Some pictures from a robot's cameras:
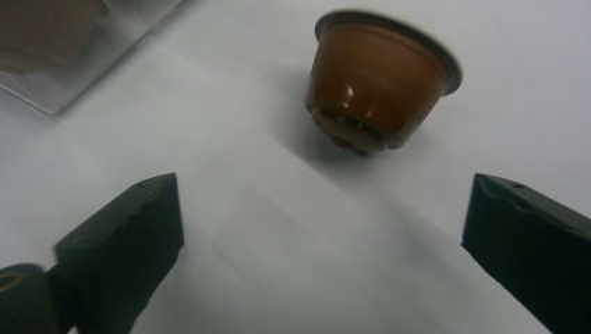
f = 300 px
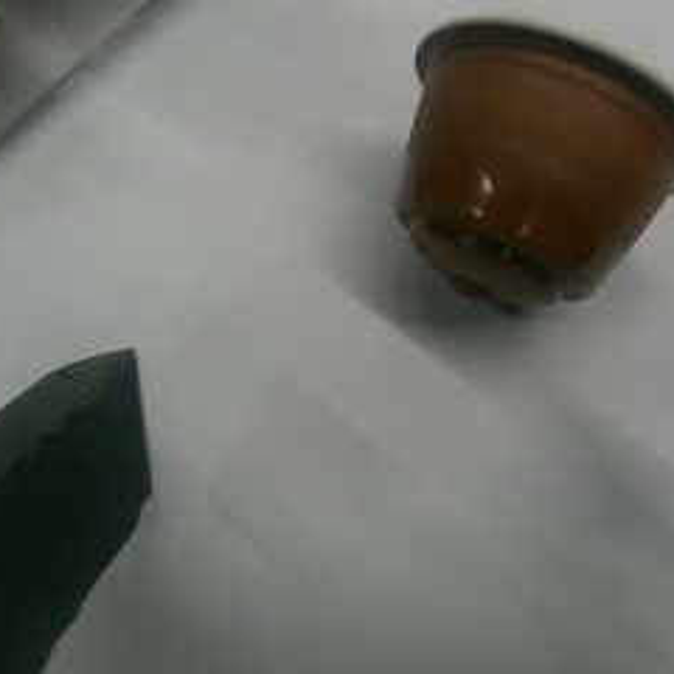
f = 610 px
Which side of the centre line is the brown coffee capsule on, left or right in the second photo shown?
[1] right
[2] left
1
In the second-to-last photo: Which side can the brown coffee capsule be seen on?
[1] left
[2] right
2
